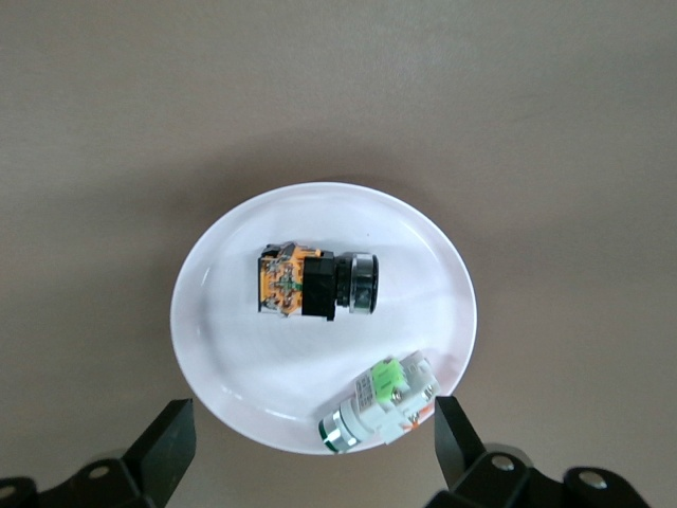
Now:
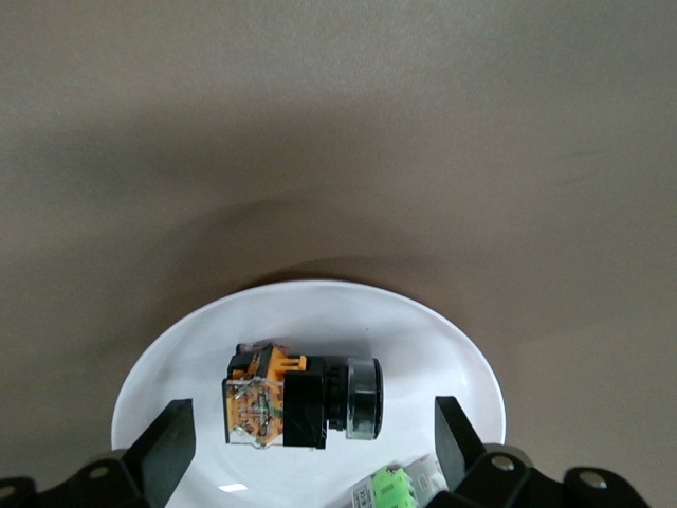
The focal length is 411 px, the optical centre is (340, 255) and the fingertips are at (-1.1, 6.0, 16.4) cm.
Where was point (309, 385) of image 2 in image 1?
[322, 265]
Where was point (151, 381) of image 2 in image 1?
[200, 273]
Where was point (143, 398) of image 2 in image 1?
[194, 288]
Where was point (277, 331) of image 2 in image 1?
[299, 231]
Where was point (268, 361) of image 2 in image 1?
[292, 251]
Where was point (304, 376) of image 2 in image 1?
[319, 258]
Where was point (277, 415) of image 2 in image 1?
[298, 288]
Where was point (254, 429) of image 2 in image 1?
[280, 300]
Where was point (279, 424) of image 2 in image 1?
[299, 297]
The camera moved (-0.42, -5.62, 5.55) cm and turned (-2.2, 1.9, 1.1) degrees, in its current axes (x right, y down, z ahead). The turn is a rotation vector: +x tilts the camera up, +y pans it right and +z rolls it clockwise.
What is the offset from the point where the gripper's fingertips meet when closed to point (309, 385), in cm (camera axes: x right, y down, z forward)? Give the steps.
Match in image 1: (322, 265)
Lens distortion: small
With the camera's turn undone = (322, 265) rotated by (2.2, -1.9, -1.1) degrees = (308, 250)
Parallax in y = 250 - 385 = -135 px
Pixels from centre = 250 - 255 = -5 px
Depth = (focal length * move down - pixels from centre * move ahead) / parallax = (411 * (-5.62) - (-5) * 5.55) / (-135) = (-2309.82 - (-27.75)) / (-135) = -2282.07 / (-135) = 16.9 cm
Right of the camera = (x - centre x) * depth / focal length = (309 - 340) * 16.9 / 411 = -1.3 cm
Down from the camera = (y - centre y) * depth / focal length = (385 - 255) * 16.9 / 411 = 5.3 cm
Offset = (right, down, depth) - fingertips = (-1.3, 5.3, 16.9) - (-1.1, 6.0, 16.4) = (-0.2, -0.7, 0.5) cm
If I closed now, would that point be between the fingertips? maybe
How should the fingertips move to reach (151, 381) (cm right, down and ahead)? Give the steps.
Match in image 1: (200, 273)
Lens distortion: small
With the camera's turn undone = (200, 273) rotated by (2.2, -1.9, -1.1) degrees = (185, 260)
Parallax in y = 260 - 381 = -121 px
Pixels from centre = 260 - 255 = 5 px
Depth = (focal length * move down - pixels from centre * move ahead) / parallax = (411 * (-5.62) - 5 * 5.55) / (-121) = (-2309.82 - 27.75) / (-121) = -2337.57 / (-121) = 19.3 cm
Right of the camera: about -9.0 cm
Down from the camera: about 6.0 cm
Offset = (right, down, depth) - fingertips = (-9.0, 6.0, 19.3) - (-1.1, 6.0, 16.4) = (-7.9, 0.0, 2.9) cm
If I closed now, would that point be between the fingertips? no
